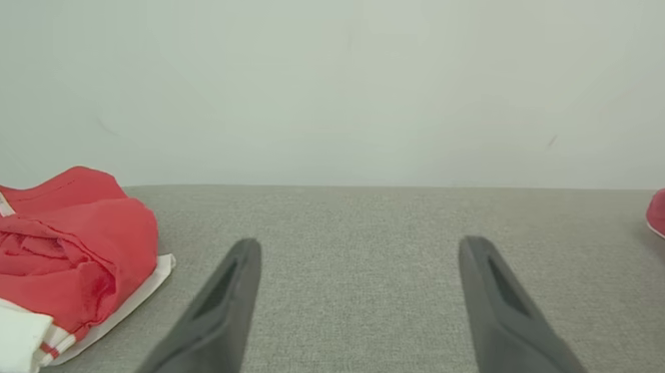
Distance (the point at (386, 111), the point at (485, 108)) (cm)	12.7
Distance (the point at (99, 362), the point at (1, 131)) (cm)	51.4
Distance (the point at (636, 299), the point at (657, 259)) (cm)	6.8
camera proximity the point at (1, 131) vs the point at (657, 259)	point at (657, 259)
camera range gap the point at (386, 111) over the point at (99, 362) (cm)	36.4
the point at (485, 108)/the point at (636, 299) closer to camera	point at (636, 299)
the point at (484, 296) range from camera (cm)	9.2
